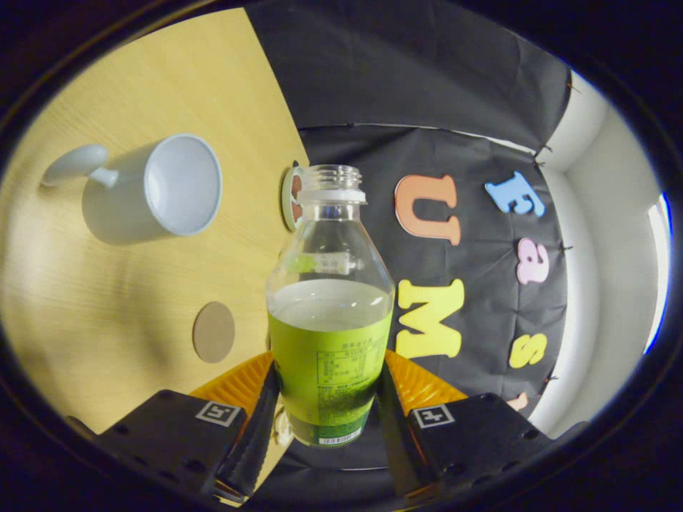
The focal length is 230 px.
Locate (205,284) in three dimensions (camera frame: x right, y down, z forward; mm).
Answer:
(-166, 40, 243)

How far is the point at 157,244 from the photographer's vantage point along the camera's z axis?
0.555 ft

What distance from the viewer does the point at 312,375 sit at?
86 millimetres

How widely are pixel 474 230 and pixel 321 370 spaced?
0.953 meters

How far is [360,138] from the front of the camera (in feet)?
2.970

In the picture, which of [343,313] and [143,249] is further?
[143,249]

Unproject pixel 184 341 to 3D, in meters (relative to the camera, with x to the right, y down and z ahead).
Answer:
(-0.169, 0.106, 0.188)

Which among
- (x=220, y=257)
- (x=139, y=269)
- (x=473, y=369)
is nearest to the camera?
(x=139, y=269)

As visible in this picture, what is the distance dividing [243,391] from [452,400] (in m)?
0.091

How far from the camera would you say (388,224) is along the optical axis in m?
0.832

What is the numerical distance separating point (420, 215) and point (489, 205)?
0.374 m

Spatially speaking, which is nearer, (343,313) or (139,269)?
(343,313)

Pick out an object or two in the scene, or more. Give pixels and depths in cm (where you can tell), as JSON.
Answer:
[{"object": "uncapped clear green-labelled juice bottle", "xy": [329, 313]}, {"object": "round brown coaster", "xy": [213, 332], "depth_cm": 24.1}, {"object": "white cup", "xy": [168, 188]}]

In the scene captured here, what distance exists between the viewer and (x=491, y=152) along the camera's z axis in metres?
0.898

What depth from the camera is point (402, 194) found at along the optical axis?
852 millimetres

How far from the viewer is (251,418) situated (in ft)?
0.189

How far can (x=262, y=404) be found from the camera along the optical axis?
7.0 centimetres

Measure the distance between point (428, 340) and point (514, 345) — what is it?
483 millimetres
